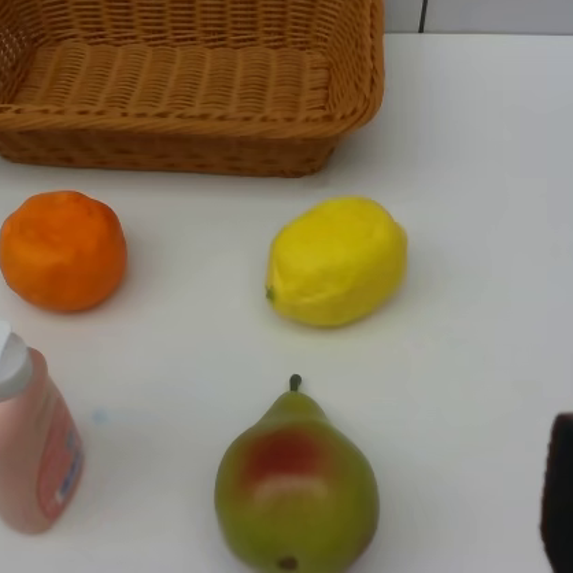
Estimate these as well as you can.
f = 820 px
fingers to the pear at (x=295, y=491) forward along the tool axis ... 17.5 centimeters
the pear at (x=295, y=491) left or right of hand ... right
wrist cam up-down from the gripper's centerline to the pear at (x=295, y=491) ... 14.6 centimeters down
